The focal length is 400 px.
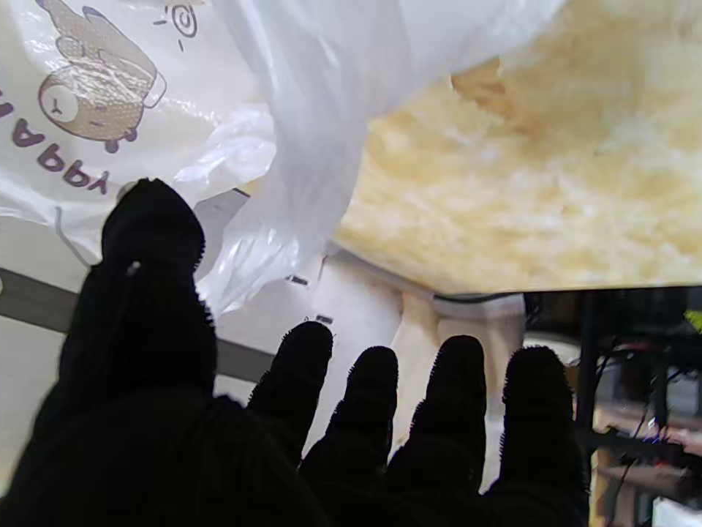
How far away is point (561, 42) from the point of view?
0.579 ft

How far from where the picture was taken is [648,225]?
27.9 centimetres

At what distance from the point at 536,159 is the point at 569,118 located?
0.04 m

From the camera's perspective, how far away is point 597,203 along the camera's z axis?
272 millimetres

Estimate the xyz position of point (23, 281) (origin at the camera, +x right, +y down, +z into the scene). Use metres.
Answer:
(-0.284, 0.015, 0.318)

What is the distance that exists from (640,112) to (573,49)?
51mm

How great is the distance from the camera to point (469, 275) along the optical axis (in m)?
0.44

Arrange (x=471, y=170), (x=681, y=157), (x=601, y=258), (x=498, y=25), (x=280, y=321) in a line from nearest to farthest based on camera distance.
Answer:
(x=498, y=25) → (x=681, y=157) → (x=471, y=170) → (x=601, y=258) → (x=280, y=321)

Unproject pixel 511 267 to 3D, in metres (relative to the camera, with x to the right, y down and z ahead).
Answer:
(0.149, 0.004, 0.391)

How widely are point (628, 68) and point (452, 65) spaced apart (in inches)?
2.84

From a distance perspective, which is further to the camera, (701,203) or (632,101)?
(701,203)

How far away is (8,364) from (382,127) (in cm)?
34.8

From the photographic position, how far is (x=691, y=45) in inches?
6.55

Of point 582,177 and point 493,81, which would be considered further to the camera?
point 582,177

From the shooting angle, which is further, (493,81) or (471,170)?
(471,170)

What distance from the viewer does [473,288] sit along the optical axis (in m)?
0.47

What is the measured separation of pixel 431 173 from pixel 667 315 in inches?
33.11

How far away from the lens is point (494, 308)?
1.683ft

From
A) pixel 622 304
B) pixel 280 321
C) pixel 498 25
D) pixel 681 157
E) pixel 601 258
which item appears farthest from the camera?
pixel 622 304

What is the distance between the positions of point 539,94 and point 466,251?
19.5 cm

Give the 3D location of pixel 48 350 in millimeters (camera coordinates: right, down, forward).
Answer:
(-266, 77, 324)

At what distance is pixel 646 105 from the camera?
0.644ft

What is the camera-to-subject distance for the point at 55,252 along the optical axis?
34.0 cm
